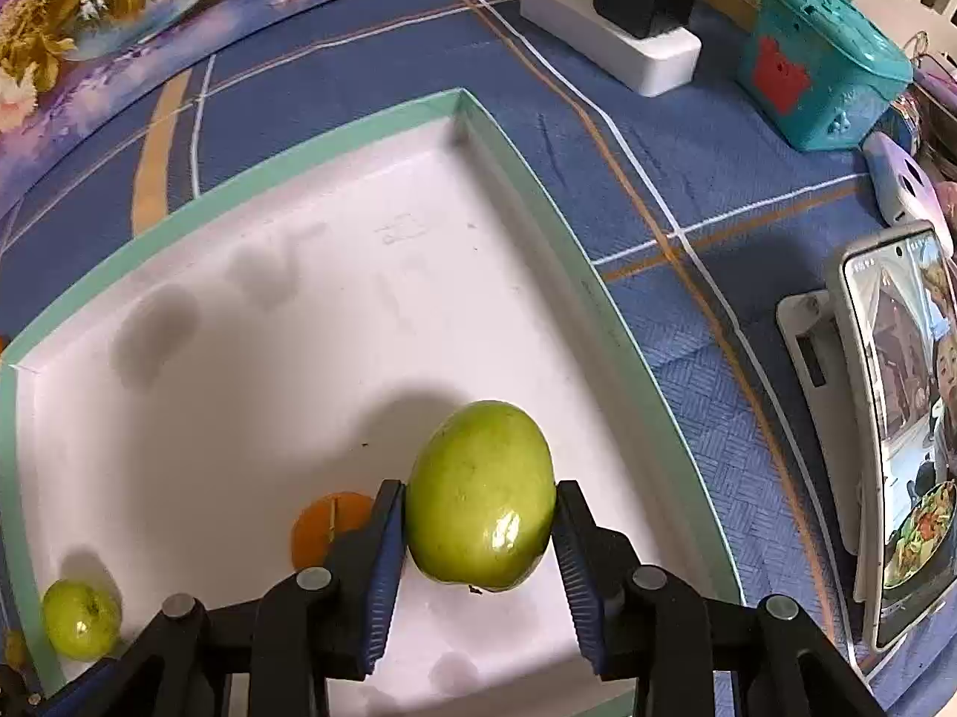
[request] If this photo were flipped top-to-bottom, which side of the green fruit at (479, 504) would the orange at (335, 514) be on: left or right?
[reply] Left.
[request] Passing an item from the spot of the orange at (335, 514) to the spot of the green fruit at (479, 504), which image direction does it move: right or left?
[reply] Right.
